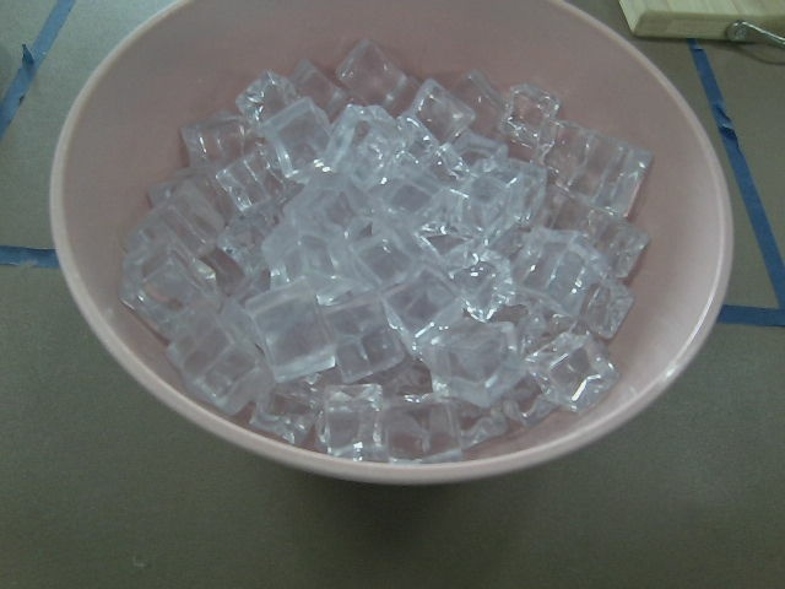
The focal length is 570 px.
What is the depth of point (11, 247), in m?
0.258
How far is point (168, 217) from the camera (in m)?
0.199
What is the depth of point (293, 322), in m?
0.187
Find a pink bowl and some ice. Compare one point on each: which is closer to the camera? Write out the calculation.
Pink bowl: pixel (184, 66), depth ≈ 21.5 cm
Ice: pixel (292, 336), depth ≈ 18.4 cm
Compare the depths: 18.4 < 21.5
Closer to the camera: ice
